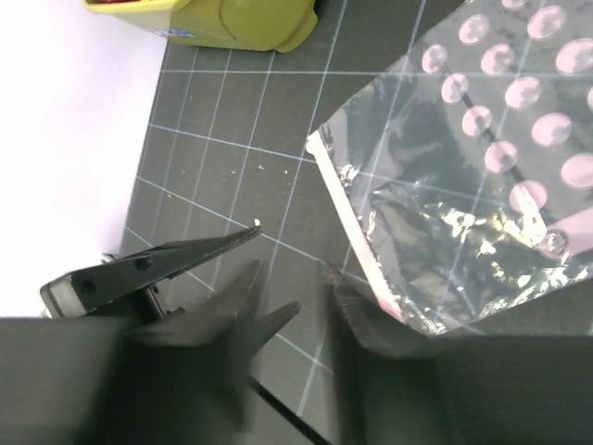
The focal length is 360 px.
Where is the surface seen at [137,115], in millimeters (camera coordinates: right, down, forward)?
(-333, -221, 748)

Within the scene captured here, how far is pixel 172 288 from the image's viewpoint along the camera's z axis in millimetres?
615

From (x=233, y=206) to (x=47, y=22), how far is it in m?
0.465

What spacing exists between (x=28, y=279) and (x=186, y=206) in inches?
15.15

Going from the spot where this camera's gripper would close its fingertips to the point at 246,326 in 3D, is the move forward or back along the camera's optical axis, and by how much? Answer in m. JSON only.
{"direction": "back", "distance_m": 0.057}

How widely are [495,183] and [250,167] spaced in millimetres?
314

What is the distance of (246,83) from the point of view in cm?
53.3

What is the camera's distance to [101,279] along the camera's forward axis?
0.185 meters

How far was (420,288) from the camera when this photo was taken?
13.38 inches

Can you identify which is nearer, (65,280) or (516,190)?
(65,280)

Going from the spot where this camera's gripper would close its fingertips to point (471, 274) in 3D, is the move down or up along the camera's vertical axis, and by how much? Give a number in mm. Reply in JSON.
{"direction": "down", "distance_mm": 28}

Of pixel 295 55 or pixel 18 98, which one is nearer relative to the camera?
pixel 295 55

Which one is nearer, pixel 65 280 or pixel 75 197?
pixel 65 280

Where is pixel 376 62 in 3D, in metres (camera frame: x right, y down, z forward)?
(0.086, -0.173, 0.393)

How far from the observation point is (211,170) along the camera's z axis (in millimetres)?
572

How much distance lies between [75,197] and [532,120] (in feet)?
2.505

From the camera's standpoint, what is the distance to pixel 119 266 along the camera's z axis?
0.640 ft

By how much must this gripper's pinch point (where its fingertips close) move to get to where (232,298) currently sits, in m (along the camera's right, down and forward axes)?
(-0.015, 0.002, -0.053)

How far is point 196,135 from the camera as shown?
60.8 centimetres

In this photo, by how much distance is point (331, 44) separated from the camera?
17.15 inches

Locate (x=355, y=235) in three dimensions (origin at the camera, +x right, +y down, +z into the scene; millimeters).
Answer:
(62, 15, 391)

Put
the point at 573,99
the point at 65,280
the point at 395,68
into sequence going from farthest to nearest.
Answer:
the point at 395,68 → the point at 573,99 → the point at 65,280

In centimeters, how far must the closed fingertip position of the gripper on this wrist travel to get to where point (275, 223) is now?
32.2

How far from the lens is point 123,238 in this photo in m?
0.756

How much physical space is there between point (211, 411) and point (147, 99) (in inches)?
30.67

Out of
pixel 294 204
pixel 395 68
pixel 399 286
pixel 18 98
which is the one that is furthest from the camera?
pixel 18 98

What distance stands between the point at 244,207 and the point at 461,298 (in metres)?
0.308
